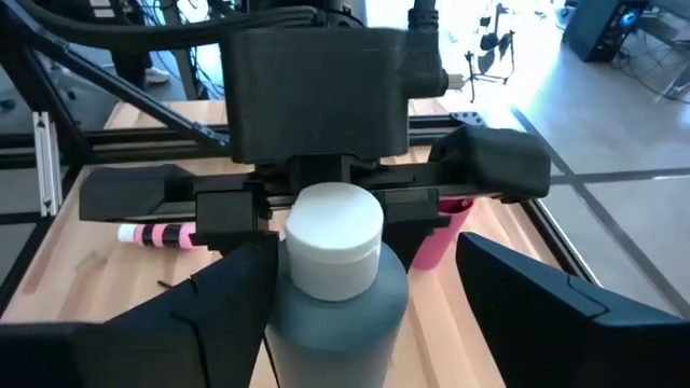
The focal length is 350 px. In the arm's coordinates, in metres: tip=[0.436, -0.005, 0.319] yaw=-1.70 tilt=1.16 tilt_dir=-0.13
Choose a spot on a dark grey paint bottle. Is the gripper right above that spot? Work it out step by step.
Dark grey paint bottle: pixel (328, 322)
Spot straight below the gripper: (377, 251)
Gap right in the picture ~ -0.014 m
Gap up in the picture ~ -0.022 m
Picture right, in the arm's axes = (cos(yaw), sin(yaw)) = (cos(-1.70), sin(-1.70)) = (-0.129, -0.992)
Picture up, in the arm's axes = (-sin(yaw), cos(yaw)) = (0.992, -0.129)
Move = gap right * picture right + gap up * picture up = -0.014 * (-0.129, -0.992) + (-0.022) * (0.992, -0.129) = (-0.020, 0.017) m
Target = tip + move = (0.436, -0.005) + (-0.020, 0.017) = (0.416, 0.012) m
Length of the move = sqrt((-0.020)**2 + 0.017**2) = 0.026 m
Lined up (within 0.02 m)? 0.026 >= 0.02, so no
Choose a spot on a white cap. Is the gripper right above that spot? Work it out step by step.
White cap: pixel (331, 243)
Spot straight below the gripper: (377, 251)
Gap right in the picture ~ -0.013 m
Gap up in the picture ~ -0.013 m, ignoring height (the point only appears above the landing spot because of the viewpoint)
Picture right, in the arm's axes = (cos(yaw), sin(yaw)) = (cos(-1.70), sin(-1.70)) = (-0.129, -0.992)
Picture up, in the arm's axes = (-sin(yaw), cos(yaw)) = (0.992, -0.129)
Move = gap right * picture right + gap up * picture up = -0.013 * (-0.129, -0.992) + (-0.013) * (0.992, -0.129) = (-0.011, 0.015) m
Target = tip + move = (0.436, -0.005) + (-0.011, 0.015) = (0.425, 0.010) m
Length of the move = sqrt((-0.011)**2 + 0.015**2) = 0.019 m
Lined up (within 0.02 m)? 0.019 < 0.02, so yes
